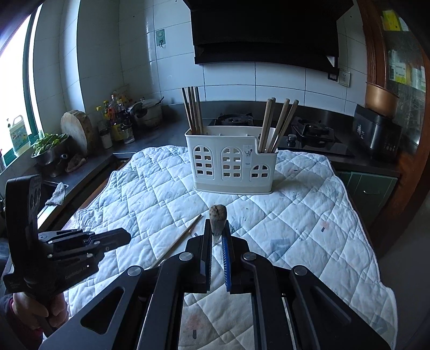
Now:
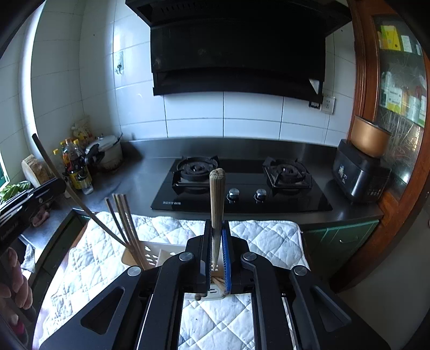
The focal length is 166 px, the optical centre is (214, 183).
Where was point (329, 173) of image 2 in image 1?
[350, 135]
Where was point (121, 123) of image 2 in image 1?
[162, 90]
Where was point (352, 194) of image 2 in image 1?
[371, 147]
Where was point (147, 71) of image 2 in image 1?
[189, 45]
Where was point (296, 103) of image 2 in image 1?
[317, 74]
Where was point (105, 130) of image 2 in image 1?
[145, 96]
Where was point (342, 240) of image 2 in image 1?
[366, 191]
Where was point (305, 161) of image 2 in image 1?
[329, 125]
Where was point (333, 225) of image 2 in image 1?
[357, 170]
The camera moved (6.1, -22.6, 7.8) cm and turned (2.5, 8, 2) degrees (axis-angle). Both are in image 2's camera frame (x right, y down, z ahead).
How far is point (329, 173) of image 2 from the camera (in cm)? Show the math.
Same point in image 1: (350, 135)
Lens distortion: too large to triangulate
Estimated depth ≈ 80.3 cm
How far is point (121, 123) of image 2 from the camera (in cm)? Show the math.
Same point in image 1: (162, 90)
Lens distortion: too large to triangulate
Estimated depth ≈ 88.8 cm
